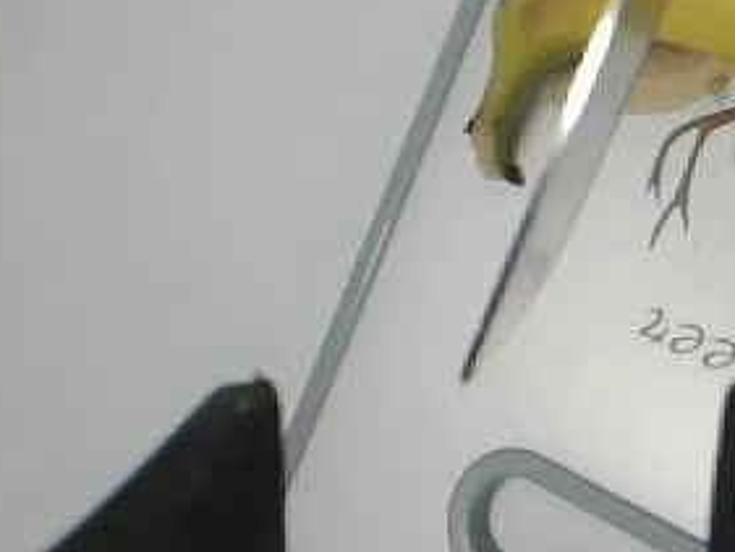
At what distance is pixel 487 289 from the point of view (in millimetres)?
376

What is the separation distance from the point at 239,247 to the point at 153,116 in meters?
0.06

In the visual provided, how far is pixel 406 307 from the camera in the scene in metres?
0.39

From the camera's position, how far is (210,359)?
42.9cm

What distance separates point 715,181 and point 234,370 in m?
0.17

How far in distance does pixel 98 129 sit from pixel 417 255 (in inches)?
5.44

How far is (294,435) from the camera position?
0.40 metres

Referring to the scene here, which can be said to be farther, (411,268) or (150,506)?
(411,268)

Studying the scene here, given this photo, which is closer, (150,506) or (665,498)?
(150,506)

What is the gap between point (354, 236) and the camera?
0.41m

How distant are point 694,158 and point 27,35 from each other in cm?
25.8

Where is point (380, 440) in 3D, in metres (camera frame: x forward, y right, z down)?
(0.391, 0.004, 0.049)

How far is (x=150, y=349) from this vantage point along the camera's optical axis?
441 millimetres

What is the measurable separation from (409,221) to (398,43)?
2.28 inches

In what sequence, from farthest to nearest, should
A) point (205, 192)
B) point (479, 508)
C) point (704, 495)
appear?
point (205, 192) > point (479, 508) > point (704, 495)

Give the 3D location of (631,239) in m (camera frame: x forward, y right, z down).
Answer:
(0.355, 0.074, -0.010)

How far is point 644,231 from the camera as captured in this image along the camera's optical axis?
35.4cm

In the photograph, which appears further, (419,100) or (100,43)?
(100,43)

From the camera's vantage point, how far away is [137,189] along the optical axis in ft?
1.47

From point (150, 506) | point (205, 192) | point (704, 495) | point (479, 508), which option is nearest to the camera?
point (150, 506)

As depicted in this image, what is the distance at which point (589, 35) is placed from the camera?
1.104ft

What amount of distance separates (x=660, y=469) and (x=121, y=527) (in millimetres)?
274

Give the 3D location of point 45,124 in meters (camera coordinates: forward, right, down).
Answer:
(0.471, -0.116, -0.055)
